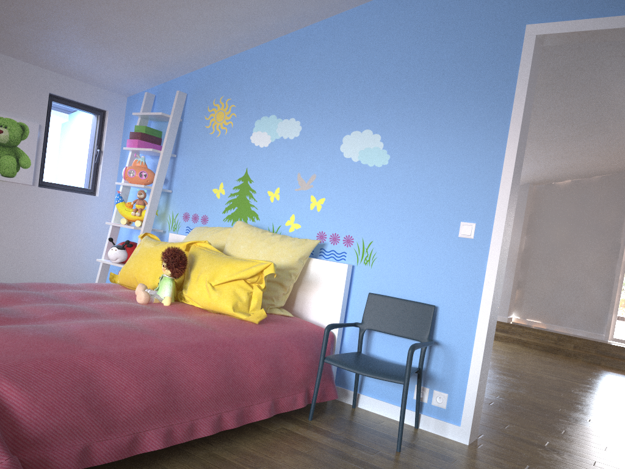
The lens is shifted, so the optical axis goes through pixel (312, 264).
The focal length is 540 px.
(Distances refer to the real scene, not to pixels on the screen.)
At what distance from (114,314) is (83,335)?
1.47 feet

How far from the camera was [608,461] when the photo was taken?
2.82 m

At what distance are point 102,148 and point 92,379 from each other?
3021mm

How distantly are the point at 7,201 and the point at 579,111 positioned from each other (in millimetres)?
5104

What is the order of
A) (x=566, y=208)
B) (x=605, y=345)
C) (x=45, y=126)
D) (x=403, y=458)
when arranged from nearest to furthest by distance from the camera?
(x=403, y=458), (x=45, y=126), (x=605, y=345), (x=566, y=208)

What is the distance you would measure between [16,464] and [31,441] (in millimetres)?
119

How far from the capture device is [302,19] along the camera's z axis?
11.0ft

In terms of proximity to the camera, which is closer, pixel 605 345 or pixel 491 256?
pixel 491 256

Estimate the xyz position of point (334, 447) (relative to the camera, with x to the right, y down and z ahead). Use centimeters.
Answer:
(10, 84, 247)

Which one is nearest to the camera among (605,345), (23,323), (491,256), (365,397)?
(23,323)

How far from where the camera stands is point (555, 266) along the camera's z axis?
8.62 m

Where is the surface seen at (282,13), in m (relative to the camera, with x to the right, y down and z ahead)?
(-0.18, -1.52, 3.28)

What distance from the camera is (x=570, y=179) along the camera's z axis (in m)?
8.48

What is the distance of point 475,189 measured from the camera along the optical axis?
9.18 feet

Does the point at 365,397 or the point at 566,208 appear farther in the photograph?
the point at 566,208

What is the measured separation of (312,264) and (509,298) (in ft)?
20.7

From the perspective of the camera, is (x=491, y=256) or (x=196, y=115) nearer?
(x=491, y=256)

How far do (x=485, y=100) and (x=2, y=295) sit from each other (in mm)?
2520

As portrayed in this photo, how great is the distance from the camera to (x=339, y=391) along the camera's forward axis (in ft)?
10.5

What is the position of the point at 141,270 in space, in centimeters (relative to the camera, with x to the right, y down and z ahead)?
(-100, 4, 318)

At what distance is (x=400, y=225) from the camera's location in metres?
3.03

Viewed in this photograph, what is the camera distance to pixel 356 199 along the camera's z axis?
320 cm

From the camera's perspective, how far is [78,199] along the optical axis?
4.24m
